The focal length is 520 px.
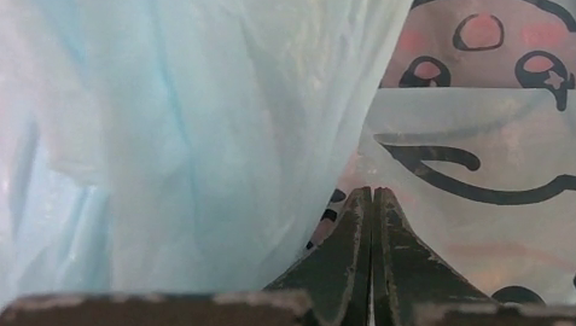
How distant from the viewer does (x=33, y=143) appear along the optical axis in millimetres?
192

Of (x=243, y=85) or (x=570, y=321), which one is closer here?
(x=570, y=321)

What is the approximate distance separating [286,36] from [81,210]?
0.295 ft

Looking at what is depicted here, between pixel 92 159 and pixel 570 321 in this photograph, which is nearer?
pixel 570 321

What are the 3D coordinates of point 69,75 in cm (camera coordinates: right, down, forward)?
(-7.1, -2.9, 18.7)

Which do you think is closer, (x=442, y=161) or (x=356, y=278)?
(x=356, y=278)

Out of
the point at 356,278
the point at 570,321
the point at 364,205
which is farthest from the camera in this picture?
the point at 364,205

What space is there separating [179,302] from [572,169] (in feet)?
0.62

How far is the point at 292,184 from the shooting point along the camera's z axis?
18.5cm

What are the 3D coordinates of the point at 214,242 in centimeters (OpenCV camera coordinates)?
(-2.4, 2.7, 18.6)

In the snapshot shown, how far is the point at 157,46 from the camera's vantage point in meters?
0.19

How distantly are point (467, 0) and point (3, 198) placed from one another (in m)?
0.18

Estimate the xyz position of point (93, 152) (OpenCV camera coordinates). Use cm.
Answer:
(-6.2, -0.4, 18.5)

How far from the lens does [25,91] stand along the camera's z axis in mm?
191

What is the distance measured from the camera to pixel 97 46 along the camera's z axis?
0.19 meters

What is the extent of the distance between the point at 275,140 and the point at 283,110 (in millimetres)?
11

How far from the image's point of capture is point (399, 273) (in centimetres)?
8.7

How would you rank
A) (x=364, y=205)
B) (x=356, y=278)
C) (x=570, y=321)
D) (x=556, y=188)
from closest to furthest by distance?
(x=570, y=321)
(x=356, y=278)
(x=364, y=205)
(x=556, y=188)

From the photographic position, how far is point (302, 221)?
0.18 metres

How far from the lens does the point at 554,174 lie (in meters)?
0.18

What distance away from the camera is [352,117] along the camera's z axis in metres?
0.18

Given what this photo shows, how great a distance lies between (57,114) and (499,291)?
16.4cm

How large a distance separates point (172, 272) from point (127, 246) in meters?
0.02
